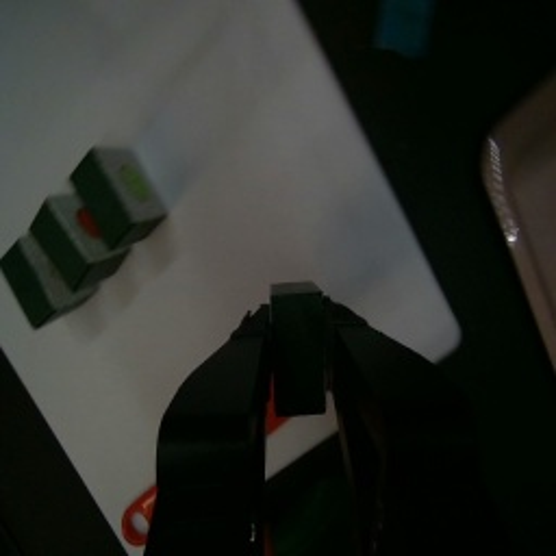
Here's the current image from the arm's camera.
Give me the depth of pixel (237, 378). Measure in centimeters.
About 8.7 cm.

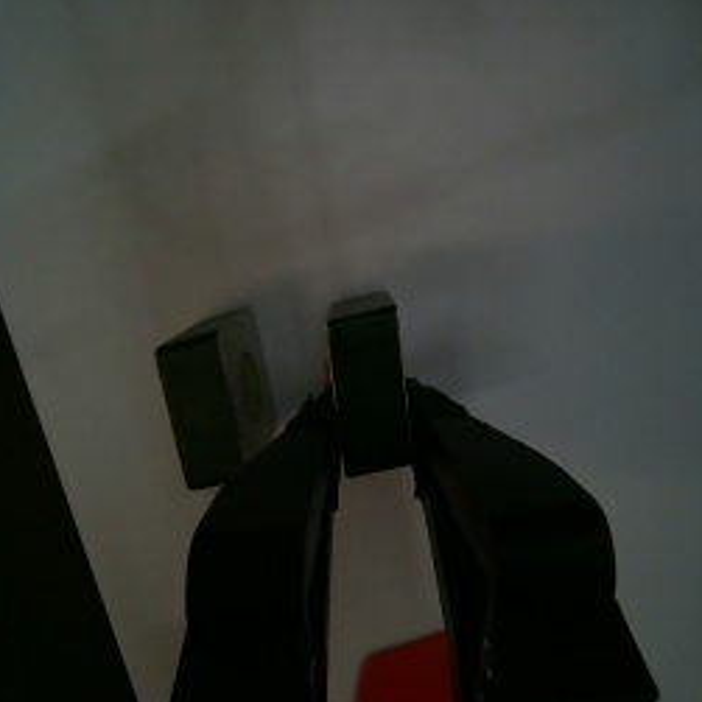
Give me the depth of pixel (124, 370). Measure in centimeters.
About 20.0 cm.

